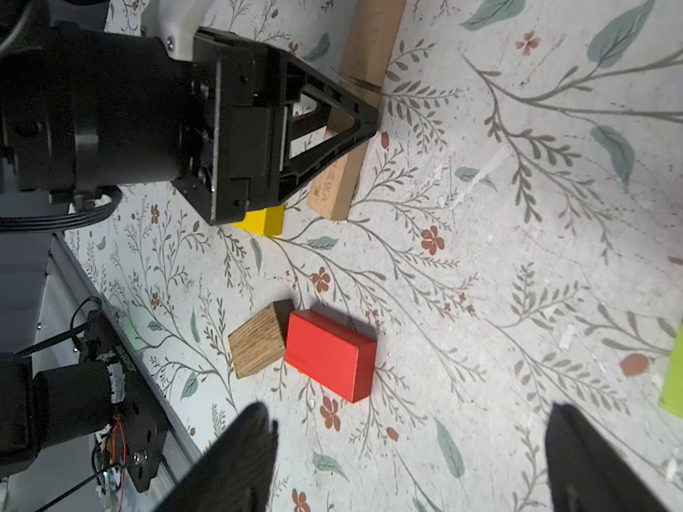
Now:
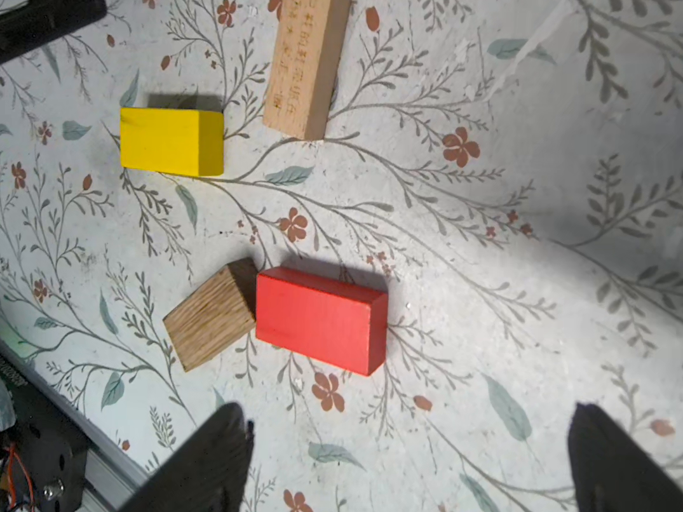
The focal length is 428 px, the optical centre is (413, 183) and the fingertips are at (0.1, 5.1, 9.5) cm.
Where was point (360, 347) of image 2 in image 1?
[351, 380]
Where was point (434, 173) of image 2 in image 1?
[414, 256]
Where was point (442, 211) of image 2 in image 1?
[417, 286]
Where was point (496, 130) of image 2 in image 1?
[456, 232]
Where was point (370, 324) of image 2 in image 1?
[357, 364]
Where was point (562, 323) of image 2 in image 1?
[490, 386]
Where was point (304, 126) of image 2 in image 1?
[331, 210]
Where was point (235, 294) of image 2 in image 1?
[275, 325]
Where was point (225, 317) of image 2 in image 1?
[267, 341]
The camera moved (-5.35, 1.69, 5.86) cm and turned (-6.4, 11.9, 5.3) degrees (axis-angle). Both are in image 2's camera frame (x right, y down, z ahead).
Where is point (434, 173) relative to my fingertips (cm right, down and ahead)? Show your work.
Same point in image 1: (414, 256)
Lens distortion: small
Without the rotation = (414, 256) rotated by (6.4, -11.9, -5.3) degrees = (329, 212)
Parallax in x = 329 − 434 = -105 px
Pixels from centre = 329 − 413 = -84 px
Depth = (focal length × move right − pixels from centre × move ahead) ÷ parallax = (428 × (-5.35) − (-84) × 5.86) ÷ (-105) = (-2289.8 − (-492.24)) ÷ (-105) = -1797.56 ÷ (-105) = 17.1 cm
Right of the camera = (x − centre x) × depth ÷ focal length = (434 − 413) × 17.1 ÷ 428 = 0.8 cm
Down from the camera = (y − centre y) × depth ÷ focal length = (173 − 183) × 17.1 ÷ 428 = -0.4 cm
From the fingertips = (right, down, depth) − fingertips = (0.8, -0.4, 17.1) − (0.1, 5.1, 9.5) = (0.7, -5.5, 7.6) cm
Is that point where the fingertips would close? no
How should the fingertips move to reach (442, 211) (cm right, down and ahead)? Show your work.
Same point in image 1: (417, 286)
Lens distortion: small
Without the rotation = (417, 286) rotated by (6.4, -11.9, -5.3) degrees = (335, 241)
Parallax in x = 335 − 442 = -107 px
Pixels from centre = 335 − 413 = -78 px
Depth = (focal length × move right − pixels from centre × move ahead) ÷ parallax = (428 × (-5.35) − (-78) × 5.86) ÷ (-107) = (-2289.8 − (-457.08)) ÷ (-107) = -1832.72 ÷ (-107) = 17.1 cm
Right of the camera = (x − centre x) × depth ÷ focal length = (442 − 413) × 17.1 ÷ 428 = 1.2 cm
Down from the camera = (y − centre y) × depth ÷ focal length = (211 − 183) × 17.1 ÷ 428 = 1.1 cm
From the fingertips = (right, down, depth) − fingertips = (1.2, 1.1, 17.1) − (0.1, 5.1, 9.5) = (1.1, -4.0, 7.6) cm
Is that point where the fingertips would close? no
